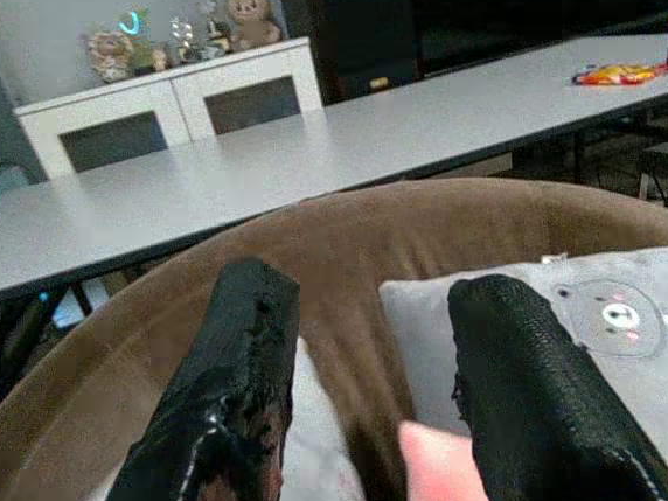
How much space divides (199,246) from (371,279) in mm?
206

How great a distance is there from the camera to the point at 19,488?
1.170 ft

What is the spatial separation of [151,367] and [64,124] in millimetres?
927

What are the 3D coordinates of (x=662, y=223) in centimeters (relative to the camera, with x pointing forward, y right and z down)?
(50.8, 35.7, -2.9)

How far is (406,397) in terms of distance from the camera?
48.9cm

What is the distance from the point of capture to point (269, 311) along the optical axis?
7.6cm

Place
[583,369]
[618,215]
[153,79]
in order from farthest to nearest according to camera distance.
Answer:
[153,79], [618,215], [583,369]

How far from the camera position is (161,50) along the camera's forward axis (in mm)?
1300

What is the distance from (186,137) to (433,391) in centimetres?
98.3

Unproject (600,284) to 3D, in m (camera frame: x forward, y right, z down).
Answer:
(0.423, 0.240, 0.030)

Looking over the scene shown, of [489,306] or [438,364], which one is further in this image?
[438,364]

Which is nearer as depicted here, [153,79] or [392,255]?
[392,255]

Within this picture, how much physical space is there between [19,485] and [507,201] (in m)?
0.54

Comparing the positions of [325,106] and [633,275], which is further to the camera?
[325,106]

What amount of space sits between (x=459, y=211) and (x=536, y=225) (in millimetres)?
89

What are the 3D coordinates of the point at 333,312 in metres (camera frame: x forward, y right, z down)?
(0.505, -0.001, 0.066)

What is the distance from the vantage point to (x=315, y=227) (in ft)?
1.79

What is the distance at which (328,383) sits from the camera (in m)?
0.48

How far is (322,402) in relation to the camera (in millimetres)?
428

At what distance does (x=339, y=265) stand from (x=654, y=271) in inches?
12.05

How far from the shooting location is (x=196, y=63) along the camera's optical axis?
117.9 centimetres

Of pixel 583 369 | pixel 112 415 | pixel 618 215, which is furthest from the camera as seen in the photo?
pixel 618 215

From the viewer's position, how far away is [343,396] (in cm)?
47.8
